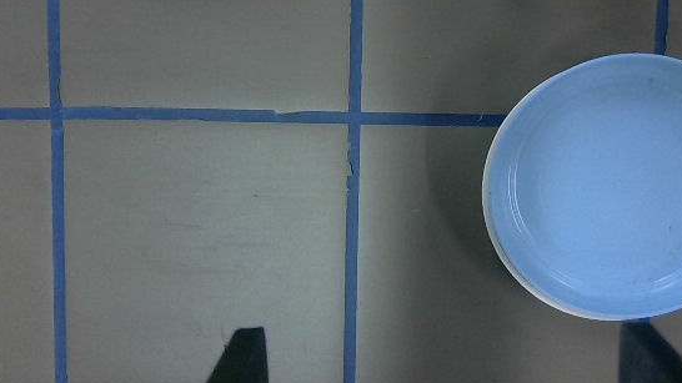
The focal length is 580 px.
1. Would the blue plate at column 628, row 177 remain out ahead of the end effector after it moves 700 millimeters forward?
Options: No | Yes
No
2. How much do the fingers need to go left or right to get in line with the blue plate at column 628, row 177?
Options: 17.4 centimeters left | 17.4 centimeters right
17.4 centimeters right
